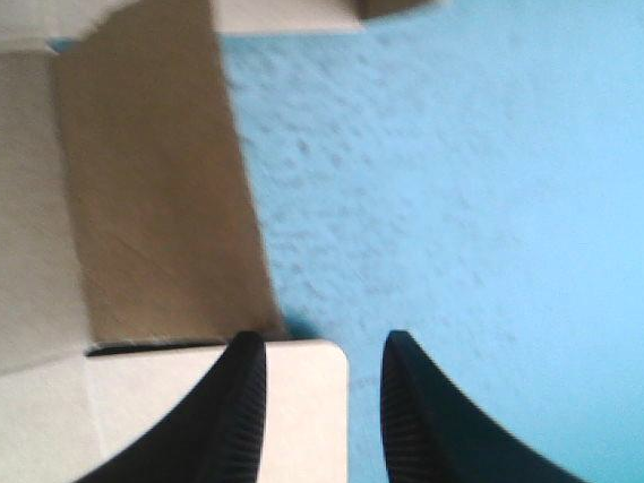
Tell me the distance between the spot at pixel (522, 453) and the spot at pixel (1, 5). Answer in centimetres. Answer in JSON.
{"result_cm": 16.5}
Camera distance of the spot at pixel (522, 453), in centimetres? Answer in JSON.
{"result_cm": 7.6}
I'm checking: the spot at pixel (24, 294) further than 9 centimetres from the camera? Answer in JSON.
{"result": true}
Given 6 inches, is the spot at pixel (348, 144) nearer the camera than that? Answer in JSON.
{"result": false}
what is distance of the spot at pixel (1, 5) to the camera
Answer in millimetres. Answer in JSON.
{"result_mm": 151}
